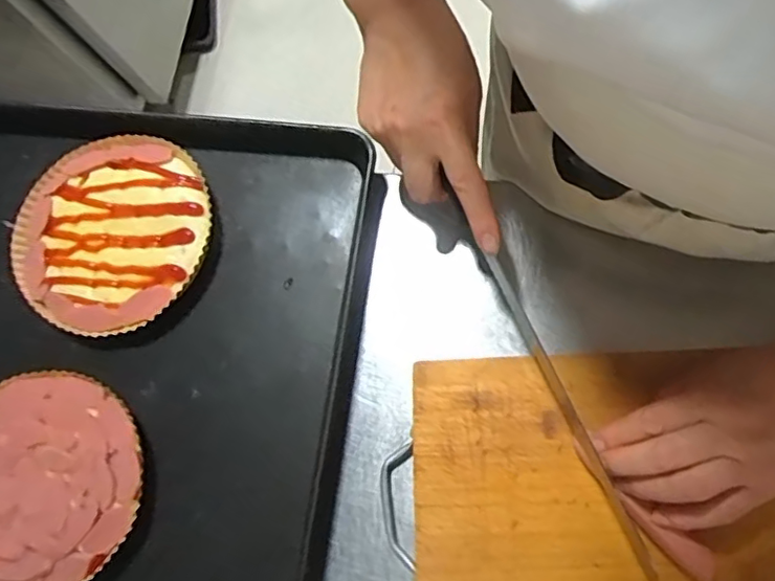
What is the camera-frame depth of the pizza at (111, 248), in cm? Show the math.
Edge pixels: (10, 235), (210, 235)
Real size parallel to the image plane ≈ 14.9 cm
Apparent size = 210 − 10 = 200 px
Focal length ≈ 610 px
Depth = focal length × real size / apparent size = 610 × 14.9 / 200 = 45.4 cm
